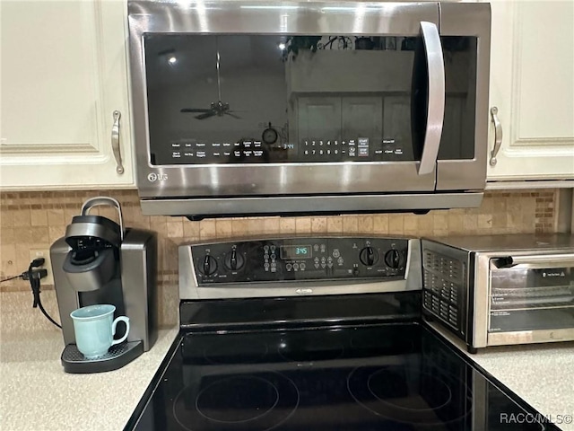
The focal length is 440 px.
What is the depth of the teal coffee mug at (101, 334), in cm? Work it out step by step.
Endpoints: (73, 330), (129, 330)
Real size ~ 11.8 cm
Size in pixels = 129 - 73 = 56 px
Depth = focal length * real size / size in pixels = 440 * 11.8 / 56 = 92.7 cm
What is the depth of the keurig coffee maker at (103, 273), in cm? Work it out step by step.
Endpoints: (104, 196), (103, 372)
Real size ~ 39.6 cm
Size in pixels = sqrt((104 - 103)**2 + (372 - 196)**2) = 176 px
Depth = focal length * real size / size in pixels = 440 * 39.6 / 176 = 99.0 cm
